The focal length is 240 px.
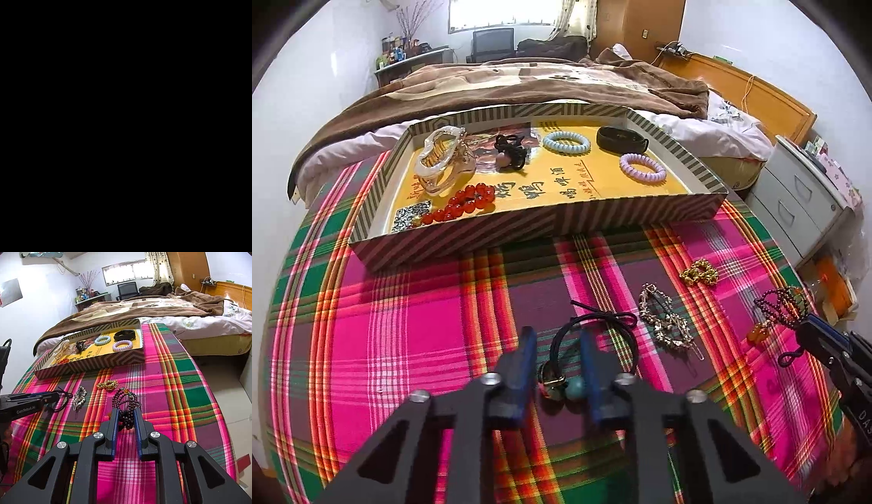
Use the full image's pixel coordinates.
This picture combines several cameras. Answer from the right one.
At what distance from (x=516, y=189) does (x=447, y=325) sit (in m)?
0.128

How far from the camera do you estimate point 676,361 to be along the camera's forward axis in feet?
0.409

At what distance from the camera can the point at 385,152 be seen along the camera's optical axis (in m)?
0.255

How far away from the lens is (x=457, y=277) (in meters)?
0.148

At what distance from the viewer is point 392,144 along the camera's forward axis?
42.2 centimetres

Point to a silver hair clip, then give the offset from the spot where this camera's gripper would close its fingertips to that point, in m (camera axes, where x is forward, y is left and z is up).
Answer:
(664, 320), offset (0.010, -0.068, 0.003)

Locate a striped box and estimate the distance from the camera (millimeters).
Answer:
[469,248], 155 millimeters

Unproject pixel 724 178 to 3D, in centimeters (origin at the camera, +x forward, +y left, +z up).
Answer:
(72.0, -64.7, 36.8)

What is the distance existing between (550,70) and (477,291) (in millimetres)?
1358

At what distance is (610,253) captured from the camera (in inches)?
6.64

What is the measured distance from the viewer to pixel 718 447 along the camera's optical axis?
0.046m

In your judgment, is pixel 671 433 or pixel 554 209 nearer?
pixel 671 433

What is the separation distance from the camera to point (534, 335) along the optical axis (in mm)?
117

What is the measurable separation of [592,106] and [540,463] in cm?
39.9

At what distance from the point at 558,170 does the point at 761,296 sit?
22.8 centimetres

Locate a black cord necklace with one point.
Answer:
(603, 316)

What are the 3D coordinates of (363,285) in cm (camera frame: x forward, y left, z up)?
(13.6, 14.9, -1.1)

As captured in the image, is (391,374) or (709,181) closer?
(391,374)

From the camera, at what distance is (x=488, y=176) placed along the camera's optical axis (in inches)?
8.14

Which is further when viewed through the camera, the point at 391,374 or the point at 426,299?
the point at 426,299
